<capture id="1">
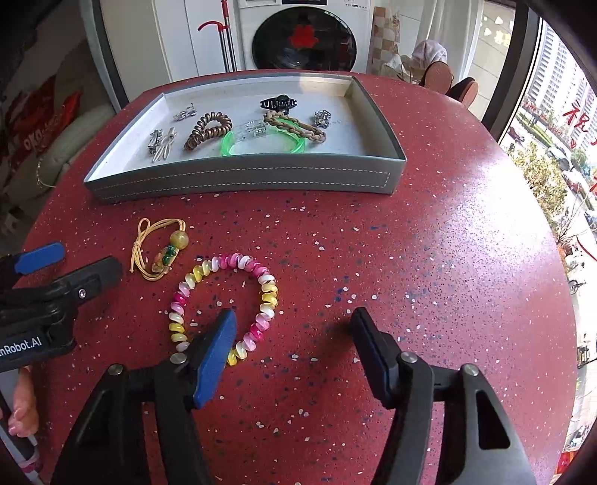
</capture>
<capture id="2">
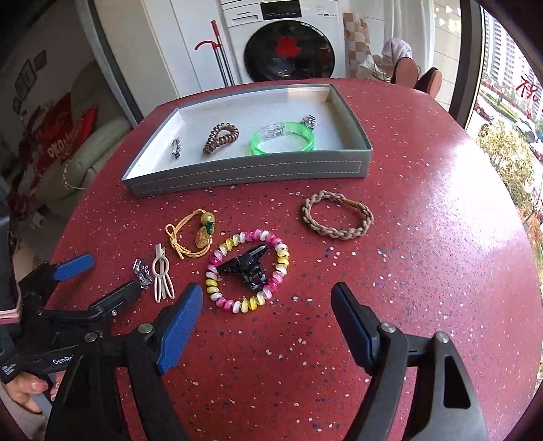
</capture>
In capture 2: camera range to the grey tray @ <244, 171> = 8 in.
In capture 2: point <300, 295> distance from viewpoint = 6 in.
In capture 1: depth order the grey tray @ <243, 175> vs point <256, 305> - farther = The grey tray @ <243, 175>.
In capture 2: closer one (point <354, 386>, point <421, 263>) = Point <354, 386>.
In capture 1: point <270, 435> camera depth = 4 in.
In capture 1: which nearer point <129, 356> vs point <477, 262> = Point <129, 356>.
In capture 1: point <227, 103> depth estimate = 10 in.
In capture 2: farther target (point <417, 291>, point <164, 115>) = Point <164, 115>.
